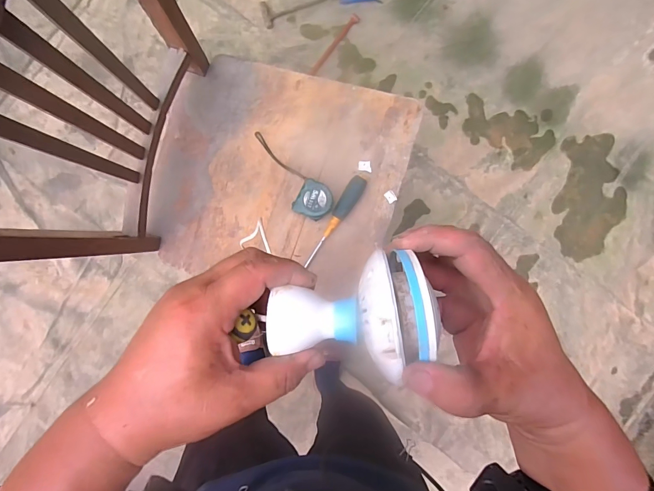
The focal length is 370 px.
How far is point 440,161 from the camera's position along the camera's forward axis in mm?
1189

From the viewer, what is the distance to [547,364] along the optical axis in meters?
0.211

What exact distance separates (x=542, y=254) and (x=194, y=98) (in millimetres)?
1155

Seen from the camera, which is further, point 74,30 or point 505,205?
point 505,205

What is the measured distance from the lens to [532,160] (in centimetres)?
122.6

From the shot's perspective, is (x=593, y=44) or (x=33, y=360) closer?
(x=33, y=360)

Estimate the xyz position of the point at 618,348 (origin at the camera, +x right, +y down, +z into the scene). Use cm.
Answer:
(98.3, 34.9, 125.6)

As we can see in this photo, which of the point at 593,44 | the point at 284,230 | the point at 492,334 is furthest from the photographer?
the point at 593,44

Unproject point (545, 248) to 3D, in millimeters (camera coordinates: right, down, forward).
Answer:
(724, 10, 1238)

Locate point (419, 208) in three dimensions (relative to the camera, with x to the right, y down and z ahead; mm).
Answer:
(297, -118, 1197)

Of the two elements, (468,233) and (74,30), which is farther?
(74,30)

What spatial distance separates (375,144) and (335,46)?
60.3 centimetres

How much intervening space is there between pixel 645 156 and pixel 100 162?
61.97 inches

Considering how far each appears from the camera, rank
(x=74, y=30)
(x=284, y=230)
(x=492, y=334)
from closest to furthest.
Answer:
(x=492, y=334), (x=74, y=30), (x=284, y=230)

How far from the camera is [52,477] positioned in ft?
0.601

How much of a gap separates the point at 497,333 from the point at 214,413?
16.7 centimetres

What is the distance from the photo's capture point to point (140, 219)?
1.901 ft

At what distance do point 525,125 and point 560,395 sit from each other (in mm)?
1227

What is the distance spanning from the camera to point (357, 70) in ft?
3.717

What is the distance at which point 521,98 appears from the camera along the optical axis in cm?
120.6

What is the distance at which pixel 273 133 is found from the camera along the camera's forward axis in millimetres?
671

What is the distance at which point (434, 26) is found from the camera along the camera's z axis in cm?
117.4

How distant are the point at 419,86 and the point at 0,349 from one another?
4.876 feet
